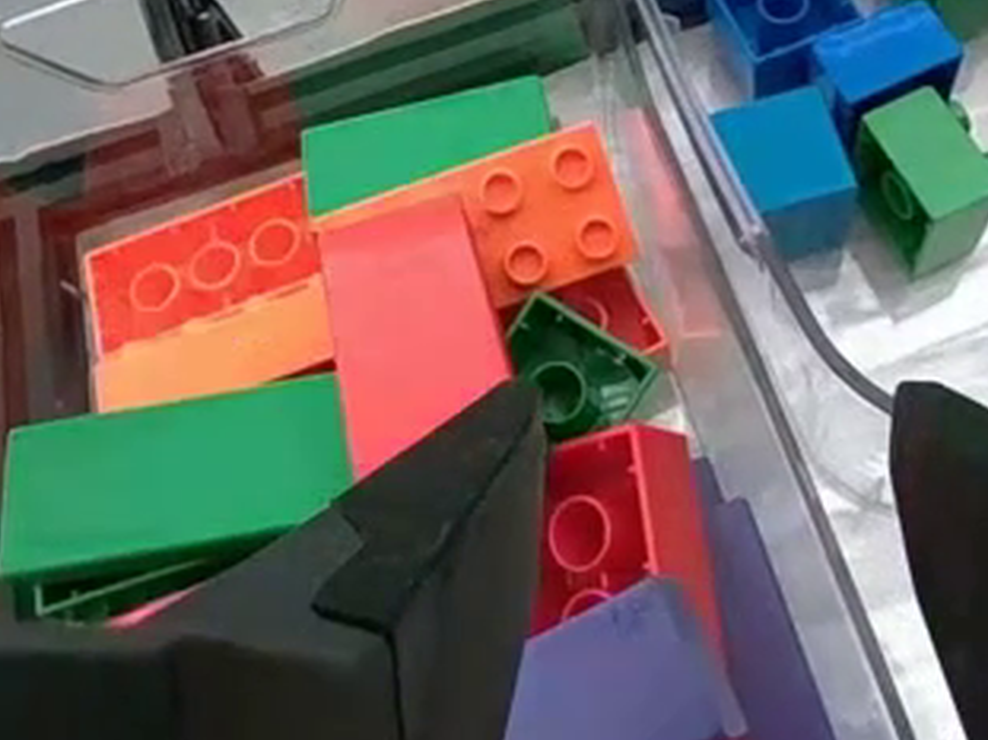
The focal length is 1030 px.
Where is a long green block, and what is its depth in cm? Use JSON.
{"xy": [166, 484], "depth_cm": 20.0}
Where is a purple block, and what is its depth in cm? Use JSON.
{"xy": [627, 703], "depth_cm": 14.9}
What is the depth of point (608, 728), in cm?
14.8
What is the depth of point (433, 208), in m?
0.20
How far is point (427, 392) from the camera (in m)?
0.19
